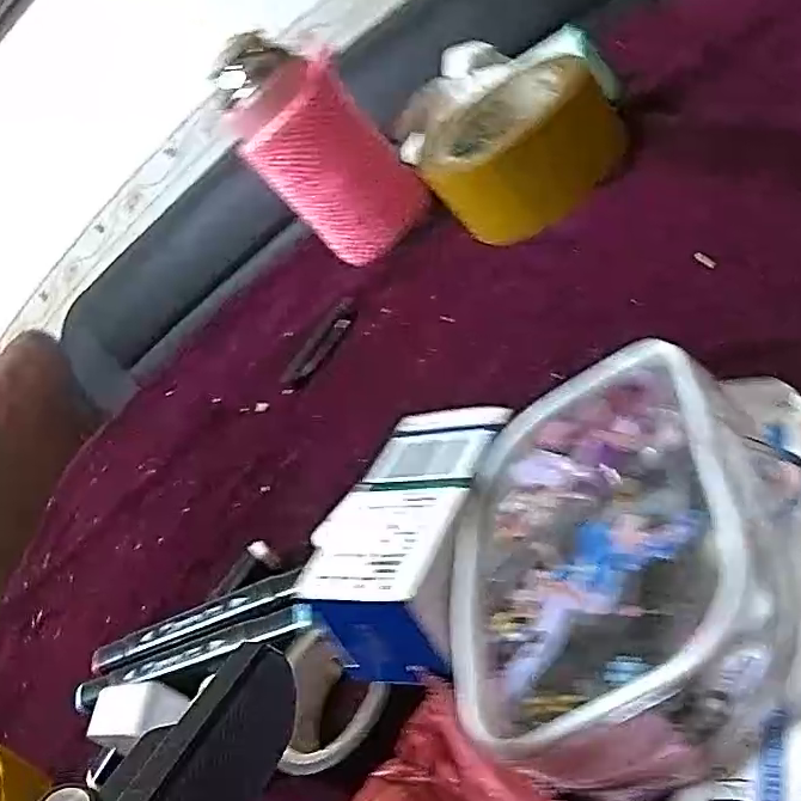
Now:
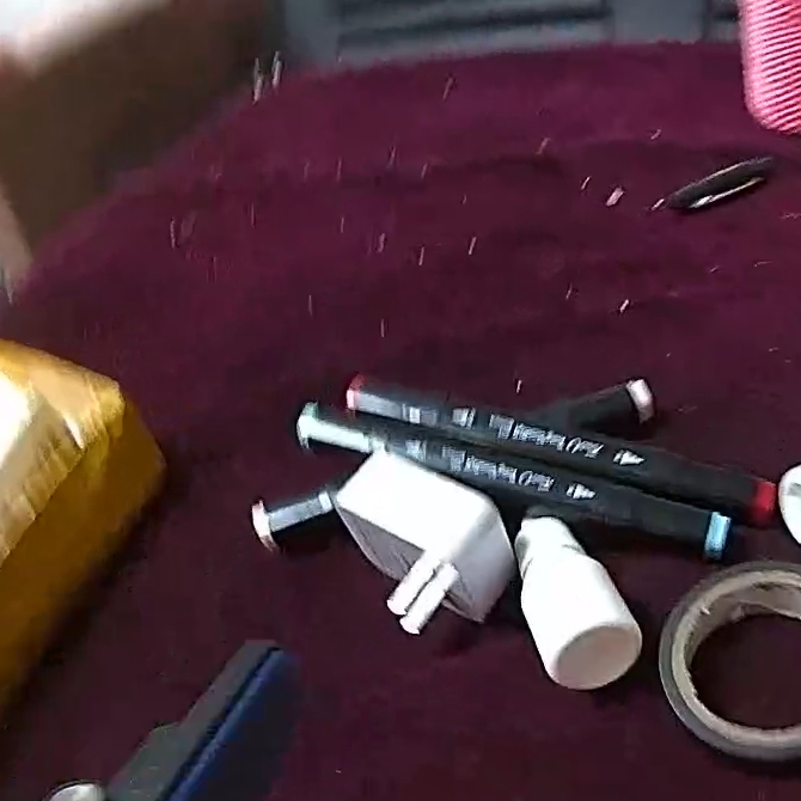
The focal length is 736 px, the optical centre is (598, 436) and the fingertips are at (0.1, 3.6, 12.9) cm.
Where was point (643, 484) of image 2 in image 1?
[249, 614]
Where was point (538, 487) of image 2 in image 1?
[194, 657]
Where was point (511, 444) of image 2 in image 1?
[172, 636]
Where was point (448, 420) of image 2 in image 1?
[141, 643]
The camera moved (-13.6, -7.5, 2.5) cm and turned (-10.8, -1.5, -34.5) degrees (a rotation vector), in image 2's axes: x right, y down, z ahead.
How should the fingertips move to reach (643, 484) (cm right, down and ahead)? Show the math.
Match in image 1: (249, 614)
Lens distortion: too large to triangulate
Depth: about 22.0 cm
Right of the camera = (x - centre x) * depth / focal length = (643 - 598) * 22.0 / 736 = 1.3 cm
Down from the camera = (y - centre y) * depth / focal length = (484 - 436) * 22.0 / 736 = 1.4 cm
Offset = (right, down, depth) - fingertips = (1.3, 1.4, 22.0) - (0.1, 3.6, 12.9) = (1.2, -2.2, 9.1) cm
Between the fingers? no
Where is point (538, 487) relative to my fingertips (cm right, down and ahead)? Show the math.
Match in image 1: (194, 657)
Lens distortion: too large to triangulate
Depth: about 21.7 cm
Right of the camera = (x - centre x) * depth / focal length = (538 - 598) * 21.7 / 736 = -1.8 cm
Down from the camera = (y - centre y) * depth / focal length = (487 - 436) * 21.7 / 736 = 1.5 cm
Offset = (right, down, depth) - fingertips = (-1.8, 1.5, 21.7) - (0.1, 3.6, 12.9) = (-1.9, -2.1, 8.8) cm
Between the fingers? no
